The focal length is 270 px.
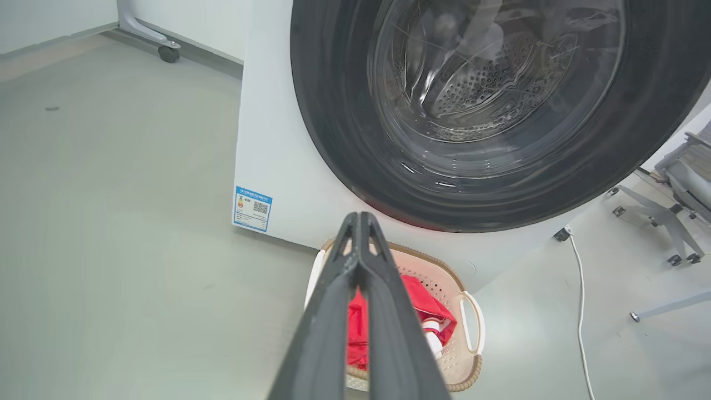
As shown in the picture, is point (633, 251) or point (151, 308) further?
point (633, 251)

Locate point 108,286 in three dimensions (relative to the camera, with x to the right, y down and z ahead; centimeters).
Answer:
(-41.8, 12.7, 44.0)

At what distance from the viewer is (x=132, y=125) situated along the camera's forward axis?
0.680m

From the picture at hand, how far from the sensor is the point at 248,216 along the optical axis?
0.560 meters

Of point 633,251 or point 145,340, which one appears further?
point 633,251

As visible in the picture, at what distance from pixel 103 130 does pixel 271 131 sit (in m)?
0.541

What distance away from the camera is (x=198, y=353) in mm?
431

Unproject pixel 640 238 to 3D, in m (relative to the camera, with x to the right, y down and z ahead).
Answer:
(1.672, 0.156, 1.518)

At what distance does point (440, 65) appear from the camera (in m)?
0.368

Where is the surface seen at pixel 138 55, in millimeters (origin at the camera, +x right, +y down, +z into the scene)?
(-747, -539, 891)

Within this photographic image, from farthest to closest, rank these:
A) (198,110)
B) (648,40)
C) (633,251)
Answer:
1. (633,251)
2. (198,110)
3. (648,40)

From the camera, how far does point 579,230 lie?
4.089 feet

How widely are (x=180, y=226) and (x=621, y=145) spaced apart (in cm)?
76.7

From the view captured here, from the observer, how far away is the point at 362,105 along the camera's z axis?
14.64 inches

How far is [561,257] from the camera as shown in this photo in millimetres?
1030

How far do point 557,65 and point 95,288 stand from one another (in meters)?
0.770

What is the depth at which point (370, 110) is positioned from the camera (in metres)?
0.380

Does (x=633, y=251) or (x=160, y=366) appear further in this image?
(x=633, y=251)

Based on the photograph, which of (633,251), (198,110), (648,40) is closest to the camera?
(648,40)

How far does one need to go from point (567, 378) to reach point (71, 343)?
1022 mm

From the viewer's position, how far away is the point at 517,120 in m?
0.407

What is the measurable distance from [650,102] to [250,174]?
0.582 m

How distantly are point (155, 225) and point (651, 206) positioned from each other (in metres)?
2.604
